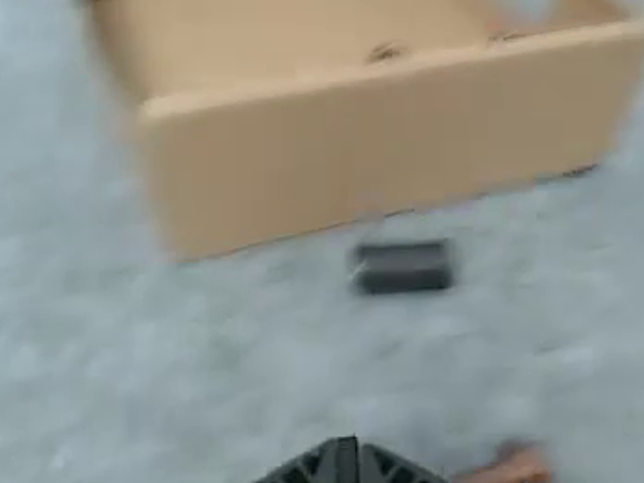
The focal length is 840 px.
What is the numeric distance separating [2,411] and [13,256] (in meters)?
0.041

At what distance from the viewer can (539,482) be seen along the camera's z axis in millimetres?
199

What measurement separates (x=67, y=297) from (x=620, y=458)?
0.150 m

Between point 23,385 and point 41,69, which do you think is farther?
point 41,69

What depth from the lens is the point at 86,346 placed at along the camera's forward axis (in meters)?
0.208

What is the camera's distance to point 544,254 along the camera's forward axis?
0.250 metres

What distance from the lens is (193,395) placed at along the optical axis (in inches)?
8.13

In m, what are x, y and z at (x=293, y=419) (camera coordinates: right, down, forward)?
(-0.007, 0.044, 0.208)

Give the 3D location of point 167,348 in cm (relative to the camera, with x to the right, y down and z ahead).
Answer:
(-3.8, 2.7, 21.1)

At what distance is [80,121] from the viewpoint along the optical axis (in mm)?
245

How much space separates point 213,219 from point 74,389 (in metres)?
0.058

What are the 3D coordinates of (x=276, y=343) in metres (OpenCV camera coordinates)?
(-0.012, 0.026, 0.218)

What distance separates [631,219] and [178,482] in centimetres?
16.3

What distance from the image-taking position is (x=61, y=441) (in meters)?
0.194

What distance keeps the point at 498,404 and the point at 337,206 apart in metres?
0.075

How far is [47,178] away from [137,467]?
0.273 feet

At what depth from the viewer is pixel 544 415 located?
0.222 m

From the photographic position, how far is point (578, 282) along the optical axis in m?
0.248

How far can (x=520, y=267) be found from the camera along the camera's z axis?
0.246 metres
